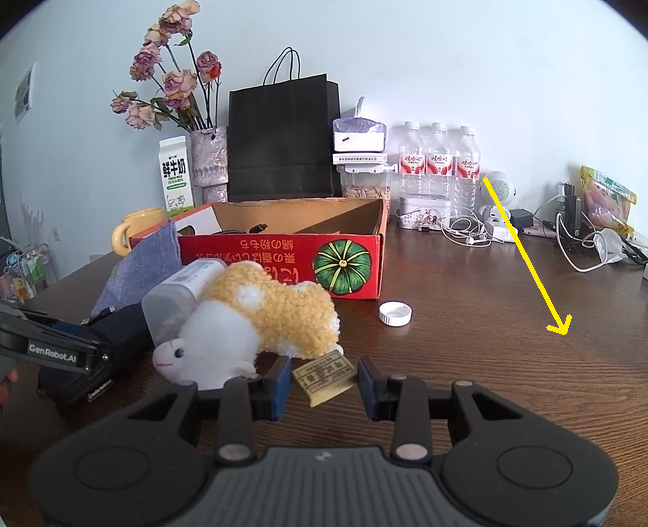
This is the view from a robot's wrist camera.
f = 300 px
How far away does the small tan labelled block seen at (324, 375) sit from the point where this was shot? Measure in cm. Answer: 14.1 centimetres.
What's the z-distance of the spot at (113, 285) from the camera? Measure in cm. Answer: 31.9 centimetres.
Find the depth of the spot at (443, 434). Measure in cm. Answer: 15.1 centimetres.
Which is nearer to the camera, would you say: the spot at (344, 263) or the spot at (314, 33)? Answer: The spot at (344, 263).
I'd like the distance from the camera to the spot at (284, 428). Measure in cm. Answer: 17.4 centimetres.
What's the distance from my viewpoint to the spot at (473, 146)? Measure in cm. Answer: 54.9 centimetres.
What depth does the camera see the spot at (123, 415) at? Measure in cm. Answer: 6.2 centimetres.
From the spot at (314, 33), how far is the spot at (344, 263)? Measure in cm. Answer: 65.7 centimetres.
